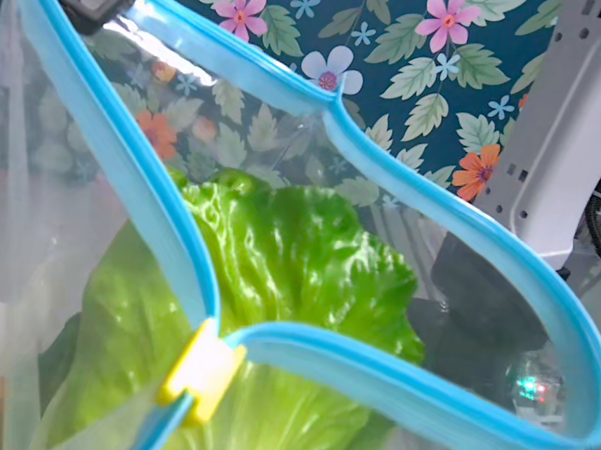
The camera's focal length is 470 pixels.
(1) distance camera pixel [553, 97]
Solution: About 362mm.
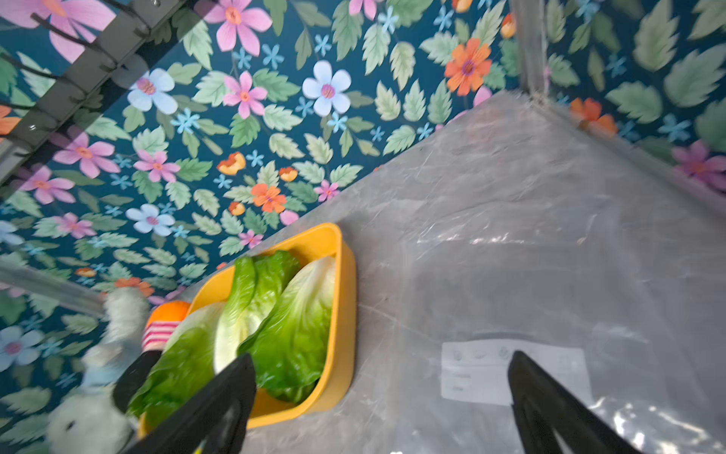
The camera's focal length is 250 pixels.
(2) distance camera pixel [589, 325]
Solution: About 232mm.
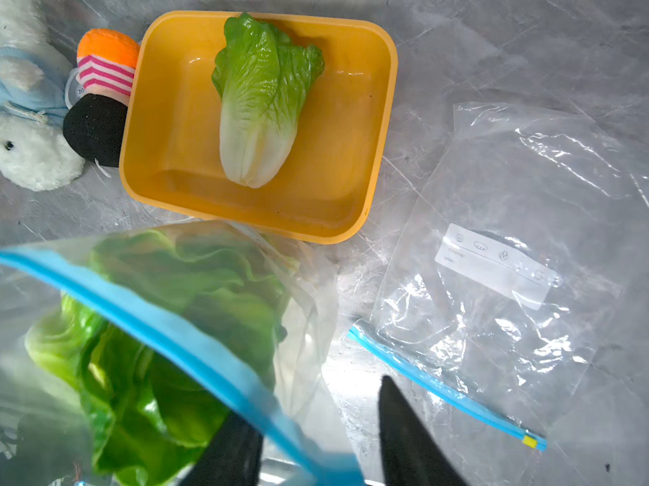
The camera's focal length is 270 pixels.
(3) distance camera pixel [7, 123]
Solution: About 364mm.
